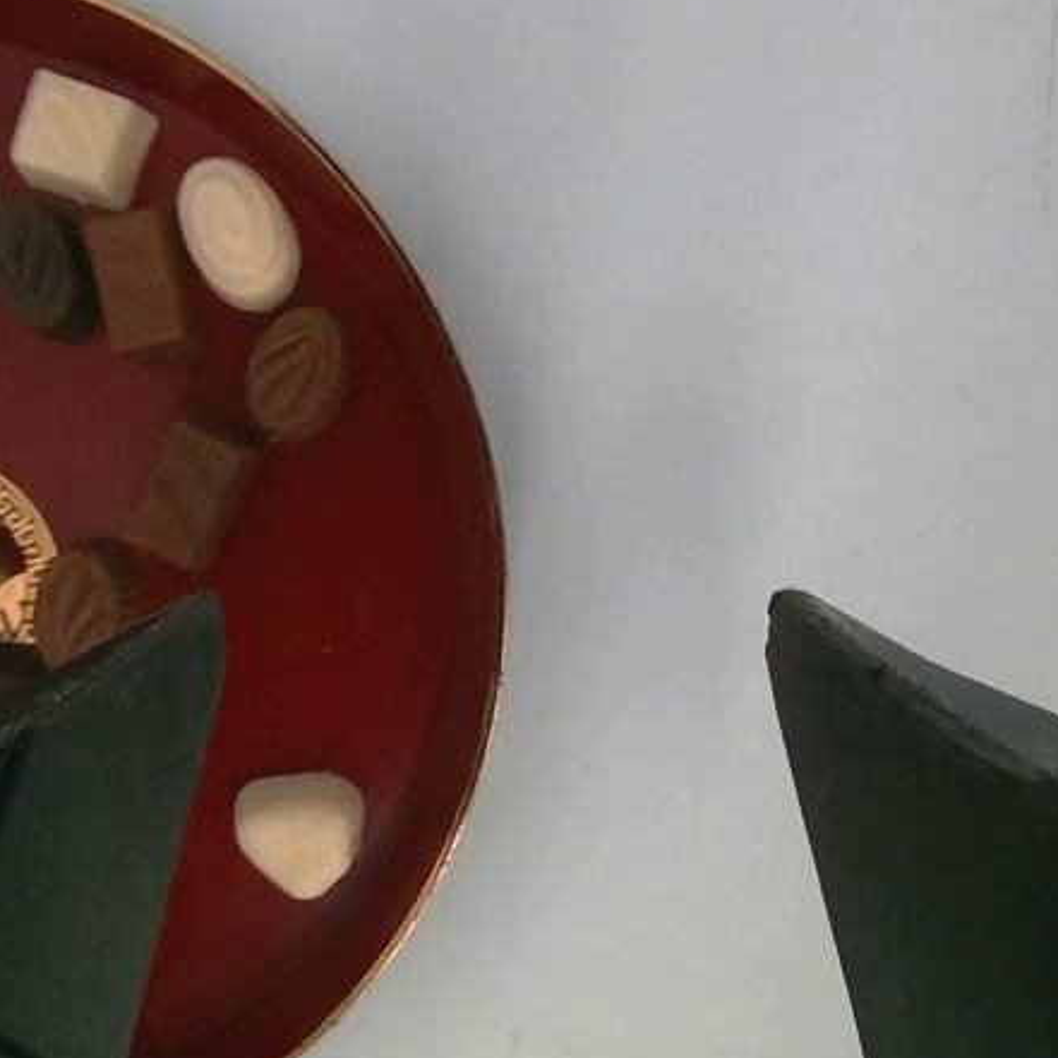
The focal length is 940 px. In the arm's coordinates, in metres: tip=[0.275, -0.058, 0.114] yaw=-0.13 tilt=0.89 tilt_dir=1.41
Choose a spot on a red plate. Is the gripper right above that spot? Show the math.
Red plate: at (358, 576)
Spot straight below the gripper: (486, 583)
Gap right in the picture ≈ -0.033 m
Gap up in the picture ≈ 0.001 m
Picture right, in the arm's axes = (cos(yaw), sin(yaw)) = (cos(-0.13), sin(-0.13)) = (0.992, -0.130)
Picture up, in the arm's axes = (-sin(yaw), cos(yaw)) = (0.130, 0.992)
Move = gap right × picture right + gap up × picture up = -0.033 × (0.992, -0.130) + 0.001 × (0.130, 0.992) = (-0.033, 0.005) m
Goal = tip + move = (0.275, -0.058) + (-0.033, 0.005) = (0.242, -0.053) m
Length of the move = √((-0.033)² + 0.005²) = 0.033 m
Lined up (within 0.02 m)? 0.033 ≥ 0.02, so no
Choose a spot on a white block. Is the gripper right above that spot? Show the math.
White block: at (80, 145)
Spot straight below the gripper: (486, 583)
Gap right in the picture ≈ -0.098 m
Gap up in the picture ≈ 0.106 m
Picture right, in the arm's axes = (cos(yaw), sin(yaw)) = (cos(-0.13), sin(-0.13)) = (0.992, -0.130)
Picture up, in the arm's axes = (-sin(yaw), cos(yaw)) = (0.130, 0.992)
Move = gap right × picture right + gap up × picture up = -0.098 × (0.992, -0.130) + 0.106 × (0.130, 0.992) = (-0.083, 0.118) m
Goal = tip + move = (0.275, -0.058) + (-0.083, 0.118) = (0.192, 0.060) m
Length of the move = √((-0.083)² + 0.118²) = 0.144 m
Lined up (within 0.02 m)? 0.144 ≥ 0.02, so no
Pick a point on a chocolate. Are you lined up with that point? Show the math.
Chocolate: at (32, 245)
Spot straight below the gripper: (486, 583)
Gap right in the picture ≈ -0.110 m
Gap up in the picture ≈ 0.082 m
Picture right, in the arm's axes = (cos(yaw), sin(yaw)) = (cos(-0.13), sin(-0.13)) = (0.992, -0.130)
Picture up, in the arm's axes = (-sin(yaw), cos(yaw)) = (0.130, 0.992)
Move = gap right × picture right + gap up × picture up = -0.110 × (0.992, -0.130) + 0.082 × (0.130, 0.992) = (-0.098, 0.096) m
Goal = tip + move = (0.275, -0.058) + (-0.098, 0.096) = (0.177, 0.038) m
Length of the move = √((-0.098)² + 0.096²) = 0.137 m
Lined up (within 0.02 m)? 0.137 ≥ 0.02, so no
